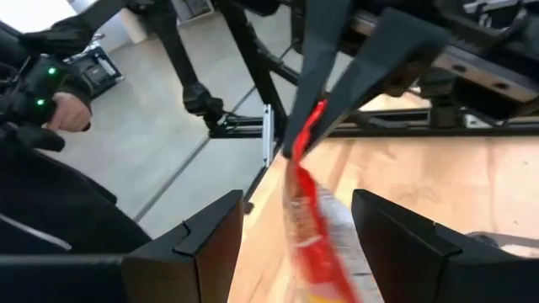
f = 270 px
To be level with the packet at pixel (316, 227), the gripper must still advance 0.7 centimeters.
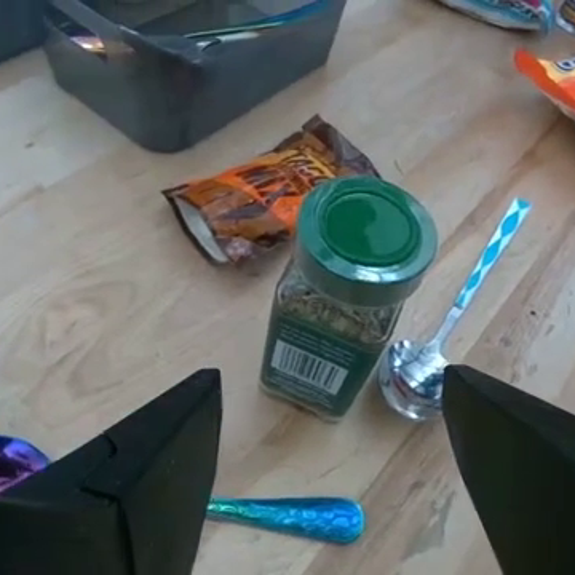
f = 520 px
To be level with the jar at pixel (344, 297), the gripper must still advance 5.3 centimeters.
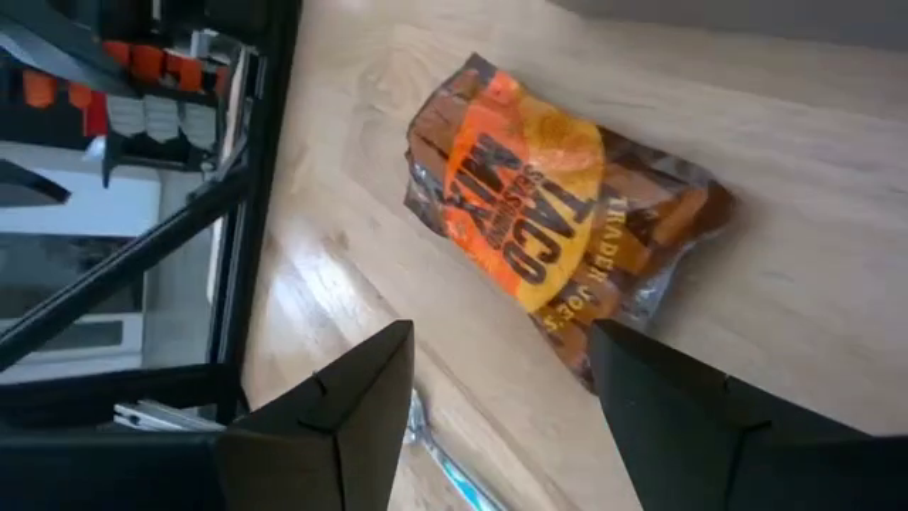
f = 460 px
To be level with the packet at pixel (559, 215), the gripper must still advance 4.5 centimeters.
